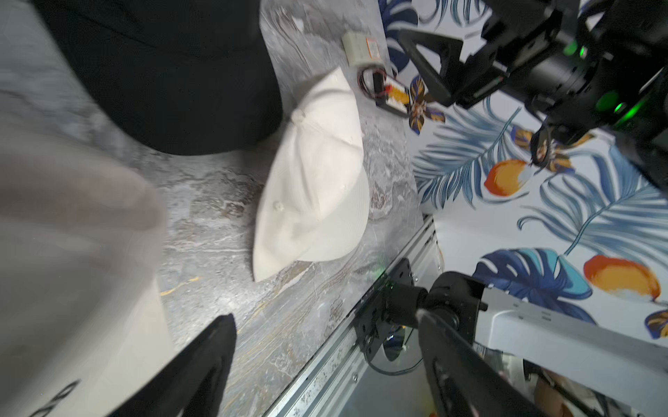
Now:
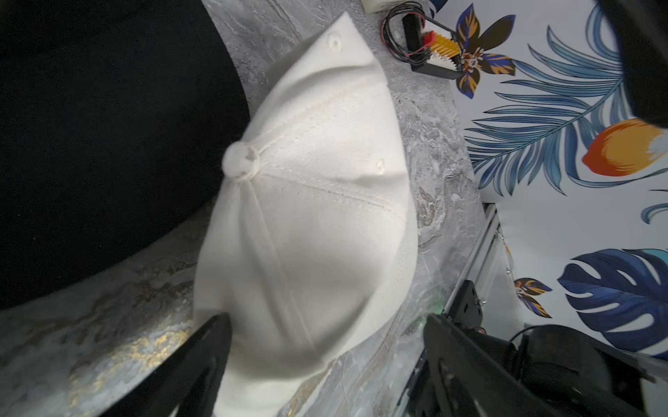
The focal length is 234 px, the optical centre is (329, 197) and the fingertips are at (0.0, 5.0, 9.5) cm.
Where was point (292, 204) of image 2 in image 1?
[316, 139]
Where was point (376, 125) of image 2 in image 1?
[347, 117]
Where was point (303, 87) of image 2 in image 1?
[321, 94]
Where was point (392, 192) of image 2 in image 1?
[355, 150]
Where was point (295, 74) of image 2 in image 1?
[317, 88]
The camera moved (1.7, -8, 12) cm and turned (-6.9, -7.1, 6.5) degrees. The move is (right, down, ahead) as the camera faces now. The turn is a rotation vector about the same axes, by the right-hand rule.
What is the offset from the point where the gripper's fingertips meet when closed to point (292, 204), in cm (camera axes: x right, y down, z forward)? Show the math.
Same point in image 1: (316, 139)
Lens distortion: small, but non-square pixels can throw off triangulation
Depth ≈ 9.2 cm
Right of the camera = (x - centre x) * depth / focal length = (292 - 329) * 9.2 / 234 = -1.5 cm
Down from the camera = (y - centre y) * depth / focal length = (204 - 197) * 9.2 / 234 = 0.3 cm
From the fingertips = (right, down, depth) - fingertips = (-1.5, 0.3, 9.2) - (0.0, 5.0, 9.5) = (-1.5, -4.7, -0.3) cm
Between the fingers? no
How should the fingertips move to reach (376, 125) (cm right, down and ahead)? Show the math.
Same point in image 1: (347, 117)
Lens distortion: small, but non-square pixels can throw off triangulation
Depth ≈ 11.6 cm
Right of the camera ≈ 2.4 cm
Down from the camera ≈ -3.4 cm
From the fingertips = (right, down, depth) - fingertips = (2.4, -3.4, 11.6) - (0.0, 5.0, 9.5) = (2.4, -8.4, 2.1) cm
Between the fingers? no
